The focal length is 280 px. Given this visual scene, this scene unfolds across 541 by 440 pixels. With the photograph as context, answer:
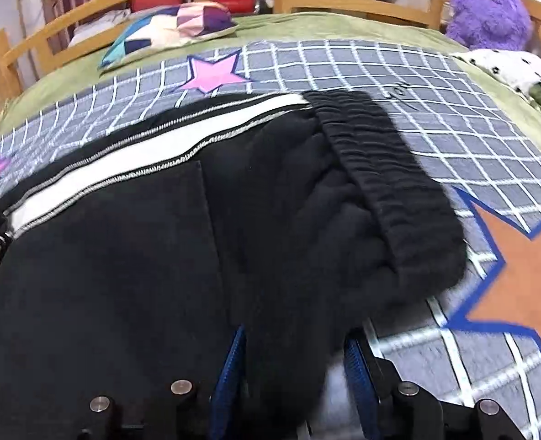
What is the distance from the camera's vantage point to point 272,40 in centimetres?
56.0

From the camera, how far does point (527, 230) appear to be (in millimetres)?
163

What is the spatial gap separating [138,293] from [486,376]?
0.627ft

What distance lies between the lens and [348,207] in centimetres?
12.6

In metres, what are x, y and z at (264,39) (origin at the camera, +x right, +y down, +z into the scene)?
(-0.024, -0.437, 0.578)

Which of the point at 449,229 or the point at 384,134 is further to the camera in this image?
the point at 384,134

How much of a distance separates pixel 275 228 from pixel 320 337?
54 mm

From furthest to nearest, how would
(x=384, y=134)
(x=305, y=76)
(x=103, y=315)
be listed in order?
(x=305, y=76), (x=384, y=134), (x=103, y=315)

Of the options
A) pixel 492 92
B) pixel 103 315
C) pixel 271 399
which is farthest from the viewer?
pixel 492 92

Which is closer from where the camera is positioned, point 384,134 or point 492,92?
point 384,134

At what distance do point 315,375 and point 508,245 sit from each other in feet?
0.57

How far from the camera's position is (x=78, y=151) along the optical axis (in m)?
0.21

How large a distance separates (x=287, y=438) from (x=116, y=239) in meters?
0.14

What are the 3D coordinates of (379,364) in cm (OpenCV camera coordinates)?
(3.8, 4.9, 8.3)

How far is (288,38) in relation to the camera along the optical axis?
1.884ft

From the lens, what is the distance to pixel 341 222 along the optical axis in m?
0.12

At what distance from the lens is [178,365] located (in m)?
0.11

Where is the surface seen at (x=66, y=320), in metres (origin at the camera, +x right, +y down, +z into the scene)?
(-0.122, 0.052, 0.126)

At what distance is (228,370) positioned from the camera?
0.291 ft

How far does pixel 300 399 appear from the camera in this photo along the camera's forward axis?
0.328ft

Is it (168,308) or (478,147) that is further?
(478,147)

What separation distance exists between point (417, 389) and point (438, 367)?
61 mm

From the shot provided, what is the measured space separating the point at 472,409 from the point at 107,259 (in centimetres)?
18.8
